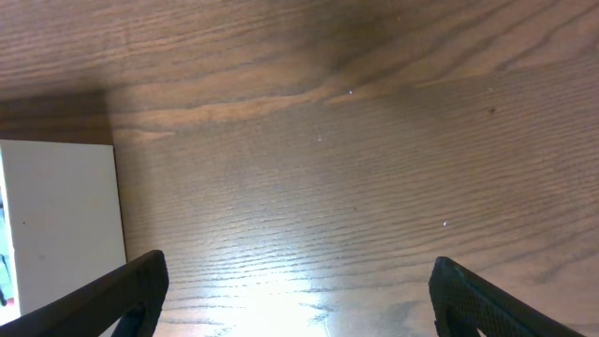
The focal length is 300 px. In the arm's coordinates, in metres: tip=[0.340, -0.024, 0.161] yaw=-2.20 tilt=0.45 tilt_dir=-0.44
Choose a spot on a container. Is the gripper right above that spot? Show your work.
Container: pixel (56, 225)
Where the gripper would land: (314, 209)
Offset right in the image ≈ -0.179 m
Offset up in the image ≈ -0.006 m
Image right, in the arm's axes = (cos(yaw), sin(yaw)) = (cos(-2.20), sin(-2.20)) = (-0.589, -0.808)
Image up, in the arm's axes = (-sin(yaw), cos(yaw)) = (0.808, -0.589)
Move = offset right · image right + offset up · image up = -0.179 · (-0.589, -0.808) + (-0.006) · (0.808, -0.589) = (0.101, 0.148) m
Goal = tip + move = (0.340, -0.024) + (0.101, 0.148) = (0.441, 0.124) m
Length of the move = √(0.101² + 0.148²) = 0.179 m
Lined up (within 0.02 m)? 0.179 ≥ 0.02, so no
